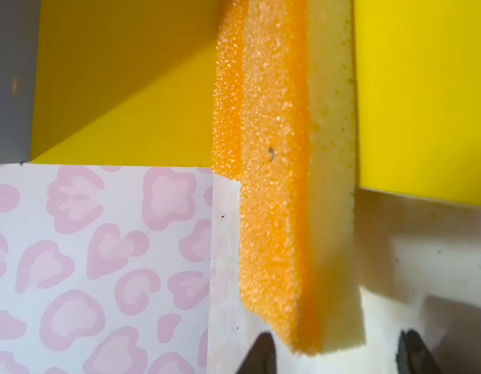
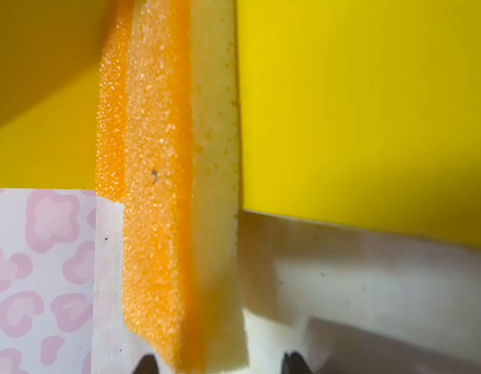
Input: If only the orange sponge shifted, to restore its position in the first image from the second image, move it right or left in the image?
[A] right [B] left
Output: A
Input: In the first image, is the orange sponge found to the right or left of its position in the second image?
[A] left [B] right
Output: B
